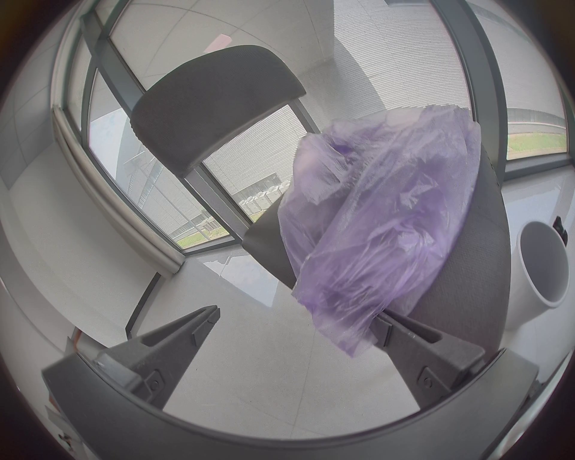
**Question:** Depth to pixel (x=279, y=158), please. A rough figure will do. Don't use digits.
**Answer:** seventy-two centimetres

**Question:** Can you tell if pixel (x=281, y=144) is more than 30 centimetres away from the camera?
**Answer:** yes

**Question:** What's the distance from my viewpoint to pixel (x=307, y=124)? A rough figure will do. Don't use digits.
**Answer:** thirty-nine centimetres

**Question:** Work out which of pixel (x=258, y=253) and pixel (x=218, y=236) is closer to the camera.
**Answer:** pixel (x=258, y=253)

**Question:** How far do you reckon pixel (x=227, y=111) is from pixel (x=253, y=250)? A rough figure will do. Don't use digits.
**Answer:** twenty-eight centimetres

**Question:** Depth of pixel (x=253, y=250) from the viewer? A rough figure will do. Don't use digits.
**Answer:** twenty-nine centimetres

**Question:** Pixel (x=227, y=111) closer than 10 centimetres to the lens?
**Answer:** no

